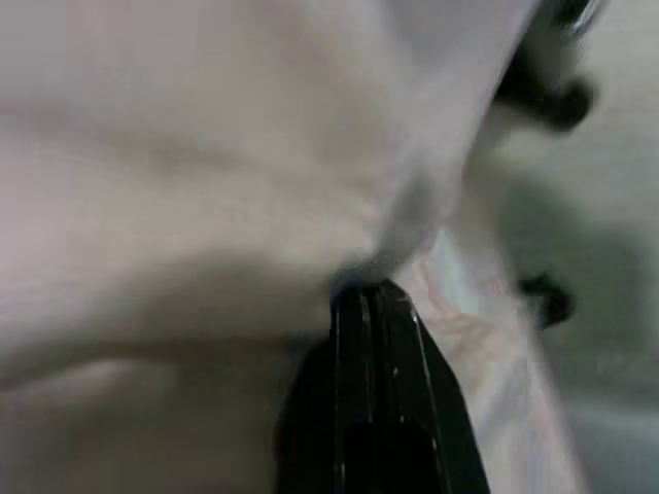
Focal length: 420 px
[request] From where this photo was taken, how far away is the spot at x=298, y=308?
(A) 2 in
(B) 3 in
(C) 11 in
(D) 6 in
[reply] (B)
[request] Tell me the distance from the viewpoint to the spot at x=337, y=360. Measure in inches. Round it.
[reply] 3 in
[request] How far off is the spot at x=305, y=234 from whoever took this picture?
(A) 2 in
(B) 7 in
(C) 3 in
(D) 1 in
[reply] (C)
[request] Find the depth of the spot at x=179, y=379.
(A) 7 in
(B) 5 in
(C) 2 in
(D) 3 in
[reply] (D)
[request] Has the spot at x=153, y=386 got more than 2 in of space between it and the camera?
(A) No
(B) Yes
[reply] (B)
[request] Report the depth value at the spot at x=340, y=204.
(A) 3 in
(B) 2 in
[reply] (A)
